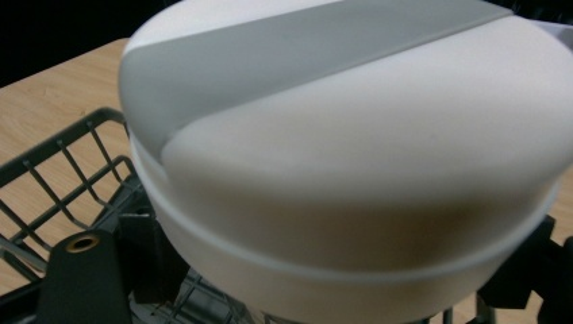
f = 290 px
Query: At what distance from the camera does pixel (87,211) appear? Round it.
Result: 25 cm
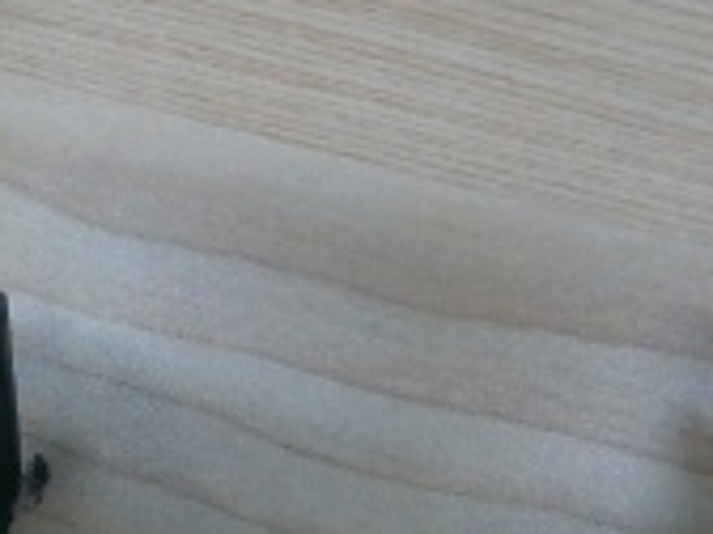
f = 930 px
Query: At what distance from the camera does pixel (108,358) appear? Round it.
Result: 11 cm
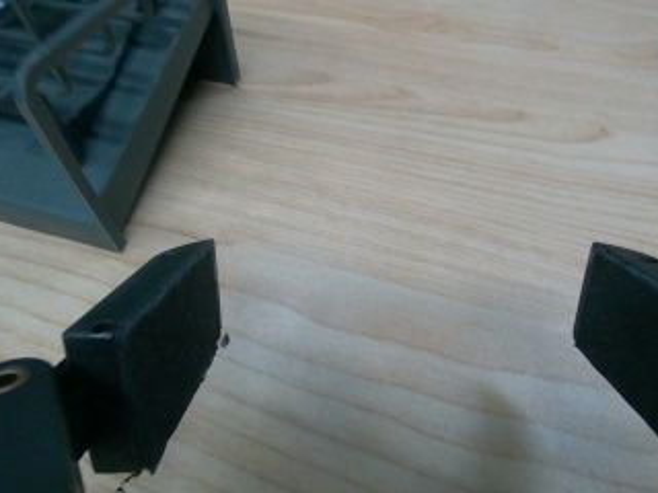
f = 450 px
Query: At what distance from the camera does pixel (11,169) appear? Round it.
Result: 15 cm
